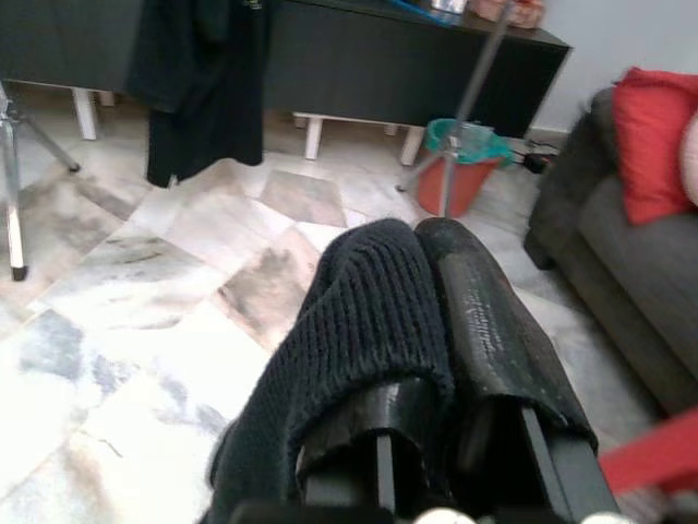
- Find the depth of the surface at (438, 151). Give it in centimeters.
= 124.7
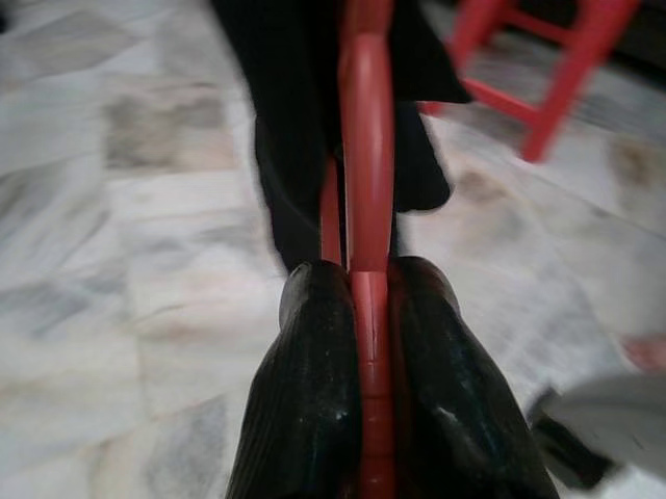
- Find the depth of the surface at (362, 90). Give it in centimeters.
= 8.4
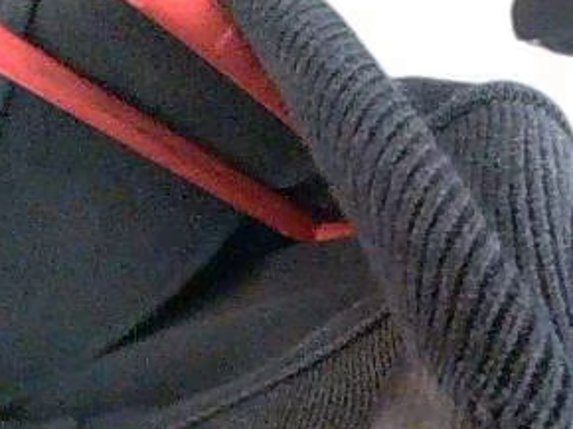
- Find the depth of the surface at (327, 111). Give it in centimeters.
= 7.0
